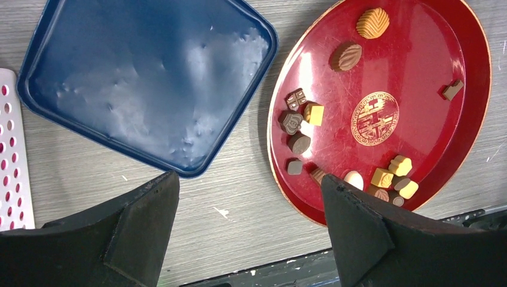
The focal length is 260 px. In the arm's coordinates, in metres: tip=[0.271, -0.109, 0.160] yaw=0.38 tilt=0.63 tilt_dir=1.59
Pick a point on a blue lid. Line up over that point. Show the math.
Blue lid: at (143, 71)
Where the gripper would land: (217, 124)
Offset right in the image ≈ -0.071 m
Offset up in the image ≈ 0.056 m
Image right, in the arm's axes = (cos(yaw), sin(yaw)) = (cos(0.38), sin(0.38)) = (0.929, 0.371)
Image up, in the arm's axes = (-sin(yaw), cos(yaw)) = (-0.371, 0.929)
Move = offset right × image right + offset up × image up = -0.071 × (0.929, 0.371) + 0.056 × (-0.371, 0.929) = (-0.087, 0.026) m
Target = tip + move = (0.271, -0.109) + (-0.087, 0.026) = (0.184, -0.083) m
Distance to move = √((-0.087)² + 0.026²) = 0.091 m
Lined up before moving (within 0.02 m)? 0.091 ≥ 0.02, so no
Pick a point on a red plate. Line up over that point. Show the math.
Red plate: at (430, 51)
Where the gripper would land: (217, 124)
Offset right in the image ≈ 0.265 m
Offset up in the image ≈ 0.079 m
Image right, in the arm's axes = (cos(yaw), sin(yaw)) = (cos(0.38), sin(0.38)) = (0.929, 0.371)
Image up, in the arm's axes = (-sin(yaw), cos(yaw)) = (-0.371, 0.929)
Move = offset right × image right + offset up × image up = 0.265 × (0.929, 0.371) + 0.079 × (-0.371, 0.929) = (0.217, 0.172) m
Target = tip + move = (0.271, -0.109) + (0.217, 0.172) = (0.488, 0.063) m
Distance to move = √(0.217² + 0.172²) = 0.277 m
Lined up before moving (within 0.02 m)? 0.277 ≥ 0.02, so no
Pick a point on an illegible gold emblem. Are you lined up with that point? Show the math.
Illegible gold emblem: at (375, 116)
Where the gripper would land: (217, 124)
Offset right in the image ≈ 0.200 m
Offset up in the image ≈ 0.000 m
Image right, in the arm's axes = (cos(yaw), sin(yaw)) = (cos(0.38), sin(0.38)) = (0.929, 0.371)
Image up, in the arm's axes = (-sin(yaw), cos(yaw)) = (-0.371, 0.929)
Move = offset right × image right + offset up × image up = 0.200 × (0.929, 0.371) + 0.000 × (-0.371, 0.929) = (0.186, 0.074) m
Target = tip + move = (0.271, -0.109) + (0.186, 0.074) = (0.457, -0.035) m
Distance to move = √(0.186² + 0.074²) = 0.200 m
Lined up (within 0.02 m)? 0.200 ≥ 0.02, so no
